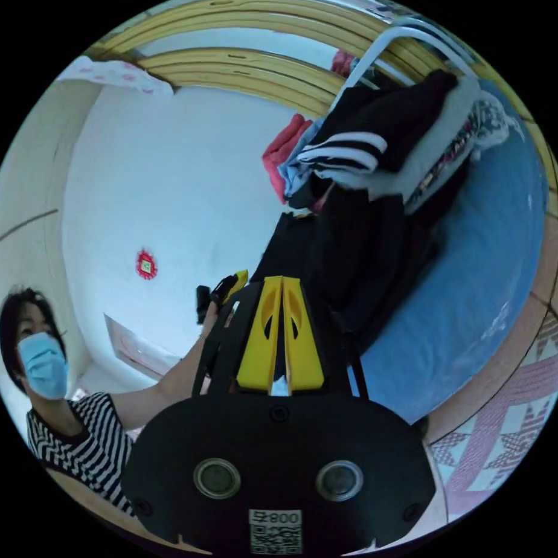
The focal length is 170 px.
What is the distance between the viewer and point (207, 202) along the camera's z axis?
104.1 cm

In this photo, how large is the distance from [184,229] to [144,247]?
0.40 m

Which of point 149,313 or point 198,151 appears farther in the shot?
point 149,313

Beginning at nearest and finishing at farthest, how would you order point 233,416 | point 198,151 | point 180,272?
point 233,416, point 198,151, point 180,272

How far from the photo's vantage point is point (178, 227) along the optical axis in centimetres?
108.5

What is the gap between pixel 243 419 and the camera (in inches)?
1.64

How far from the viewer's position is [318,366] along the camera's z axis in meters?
0.06

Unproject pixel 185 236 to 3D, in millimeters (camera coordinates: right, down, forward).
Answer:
(-688, -314, 1119)

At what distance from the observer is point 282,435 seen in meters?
0.04

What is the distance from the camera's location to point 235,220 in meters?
1.11

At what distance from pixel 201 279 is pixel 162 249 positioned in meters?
0.40

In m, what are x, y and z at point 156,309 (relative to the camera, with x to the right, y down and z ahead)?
(-1.153, 0.278, 1.339)

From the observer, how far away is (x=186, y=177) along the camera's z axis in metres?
0.95

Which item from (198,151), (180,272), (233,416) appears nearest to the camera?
(233,416)

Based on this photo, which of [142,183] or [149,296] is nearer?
[142,183]

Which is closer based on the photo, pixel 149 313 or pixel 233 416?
pixel 233 416

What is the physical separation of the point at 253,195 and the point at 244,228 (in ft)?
0.77

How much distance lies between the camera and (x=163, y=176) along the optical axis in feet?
3.01

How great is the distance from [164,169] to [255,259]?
3.156 ft

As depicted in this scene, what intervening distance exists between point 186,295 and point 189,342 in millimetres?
559

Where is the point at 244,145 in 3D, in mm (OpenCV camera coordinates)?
(-229, -868, 903)

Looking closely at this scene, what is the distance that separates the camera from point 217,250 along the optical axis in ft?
3.93

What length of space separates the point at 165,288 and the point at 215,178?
3.195 feet
